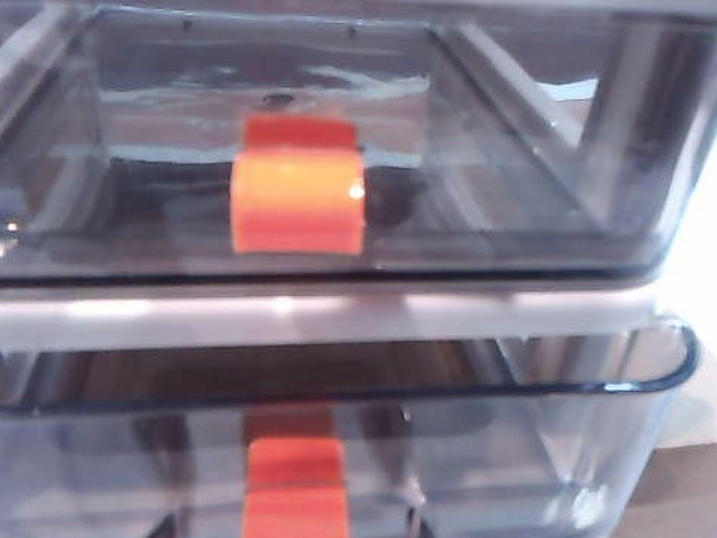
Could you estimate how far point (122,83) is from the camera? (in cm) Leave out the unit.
9.1
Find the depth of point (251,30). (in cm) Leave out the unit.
8.8
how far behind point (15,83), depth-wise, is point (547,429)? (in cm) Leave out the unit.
3.8
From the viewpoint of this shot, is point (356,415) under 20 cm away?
Yes
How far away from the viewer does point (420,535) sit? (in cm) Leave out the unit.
8.9
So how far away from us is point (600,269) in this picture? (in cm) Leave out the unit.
11.8
